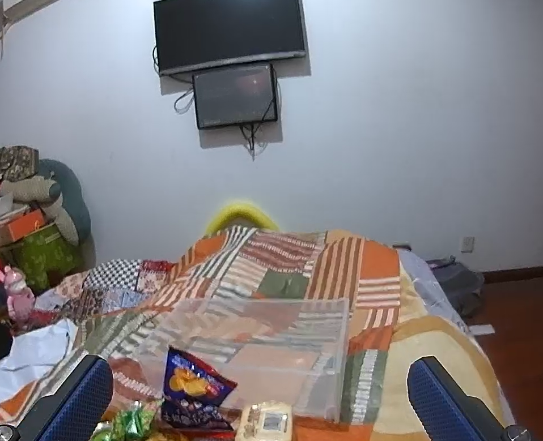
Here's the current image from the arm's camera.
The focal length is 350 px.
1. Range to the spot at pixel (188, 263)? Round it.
1.06 m
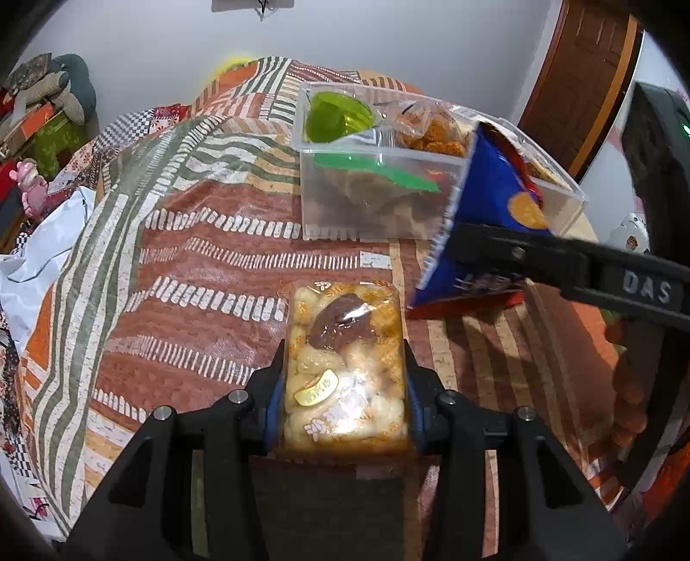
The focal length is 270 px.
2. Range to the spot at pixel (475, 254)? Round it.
0.11 m
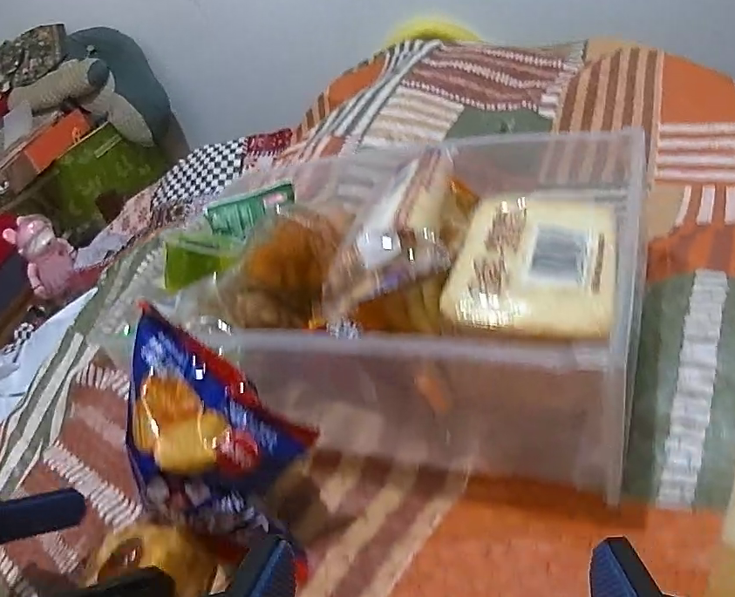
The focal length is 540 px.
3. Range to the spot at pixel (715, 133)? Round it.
0.47 m
